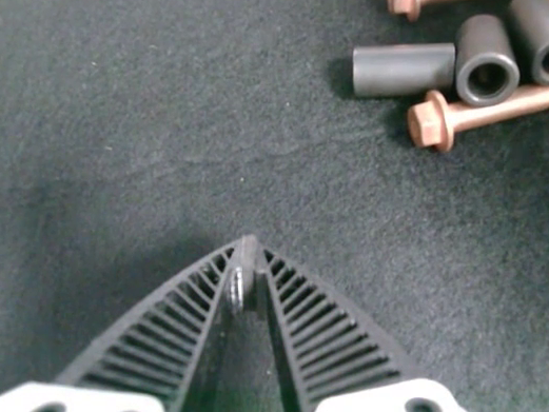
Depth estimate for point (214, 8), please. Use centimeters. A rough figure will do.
Depth: 20 cm.
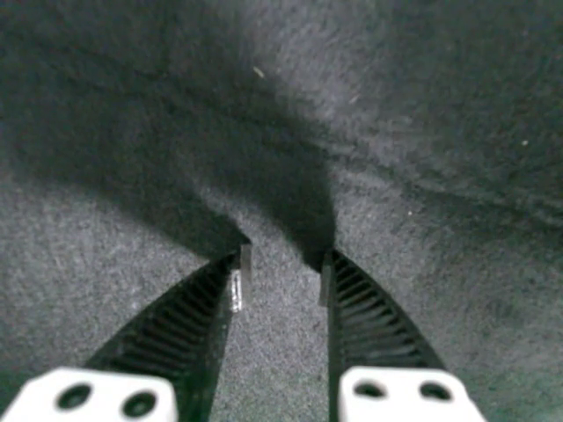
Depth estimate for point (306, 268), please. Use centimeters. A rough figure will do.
Depth: 13 cm.
